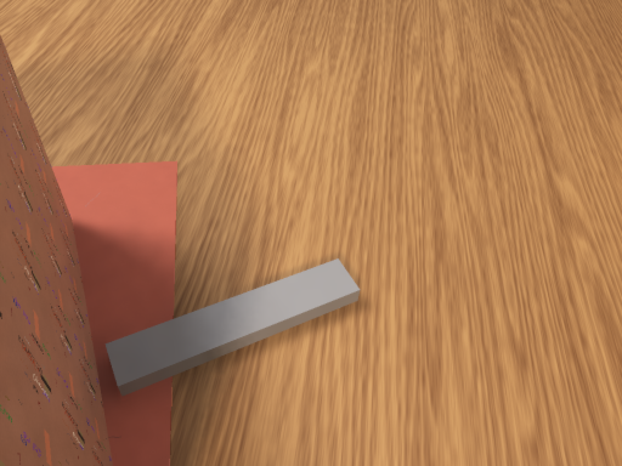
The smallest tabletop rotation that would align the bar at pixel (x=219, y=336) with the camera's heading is 58 degrees.
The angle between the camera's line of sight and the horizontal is 47 degrees.
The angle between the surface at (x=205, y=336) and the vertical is 90 degrees.
